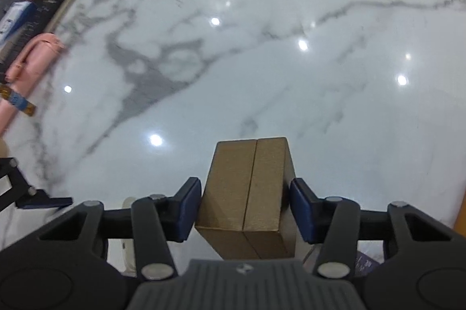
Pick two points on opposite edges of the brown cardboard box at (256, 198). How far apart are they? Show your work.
Physical size ≈ 3.5 cm
Edges: (202, 200), (287, 197)
Size in the image = √((287 - 202)² + (200 - 197)²) = 85 px
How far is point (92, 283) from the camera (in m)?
0.048
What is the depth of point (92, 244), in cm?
6.3
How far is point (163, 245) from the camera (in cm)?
6.7
